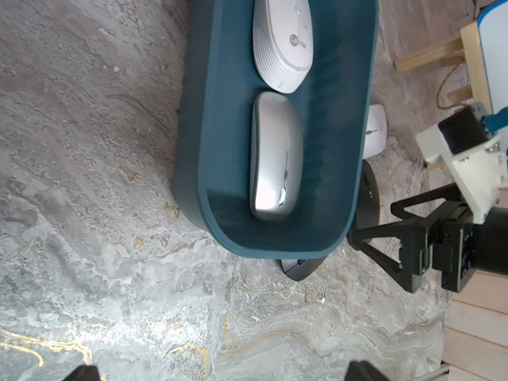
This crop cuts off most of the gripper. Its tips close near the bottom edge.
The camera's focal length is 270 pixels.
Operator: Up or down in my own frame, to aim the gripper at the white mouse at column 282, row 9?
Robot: Up
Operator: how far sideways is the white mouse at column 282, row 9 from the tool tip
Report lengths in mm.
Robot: 48 millimeters right
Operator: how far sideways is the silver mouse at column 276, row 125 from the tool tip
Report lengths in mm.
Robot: 47 millimeters right
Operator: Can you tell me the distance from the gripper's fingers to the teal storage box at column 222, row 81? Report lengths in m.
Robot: Around 0.203 meters
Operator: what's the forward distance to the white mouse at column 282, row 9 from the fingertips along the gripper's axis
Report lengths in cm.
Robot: Around 20.2 centimeters
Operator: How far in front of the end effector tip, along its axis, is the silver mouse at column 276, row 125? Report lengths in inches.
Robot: Around 7.1 inches
